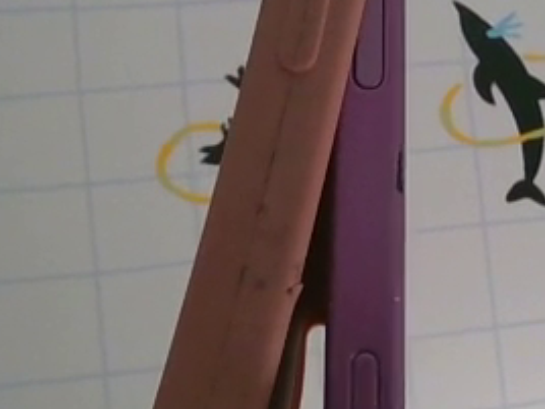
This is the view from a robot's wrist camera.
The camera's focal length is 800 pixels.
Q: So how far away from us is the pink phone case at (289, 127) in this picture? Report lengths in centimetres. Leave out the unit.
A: 8.2
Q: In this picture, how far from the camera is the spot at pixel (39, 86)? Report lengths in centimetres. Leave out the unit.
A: 64.4
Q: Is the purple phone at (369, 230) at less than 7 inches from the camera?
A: yes
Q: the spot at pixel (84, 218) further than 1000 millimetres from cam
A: no
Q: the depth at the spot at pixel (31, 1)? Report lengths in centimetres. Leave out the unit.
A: 65.3
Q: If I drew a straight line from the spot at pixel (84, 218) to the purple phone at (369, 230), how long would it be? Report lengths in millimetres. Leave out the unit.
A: 574
